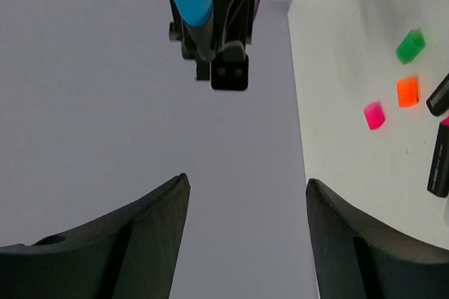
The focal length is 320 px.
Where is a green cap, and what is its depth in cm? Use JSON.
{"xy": [413, 42], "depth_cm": 36.1}
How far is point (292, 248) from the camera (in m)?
0.66
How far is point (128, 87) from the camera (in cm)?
72.1
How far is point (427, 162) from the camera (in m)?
0.35
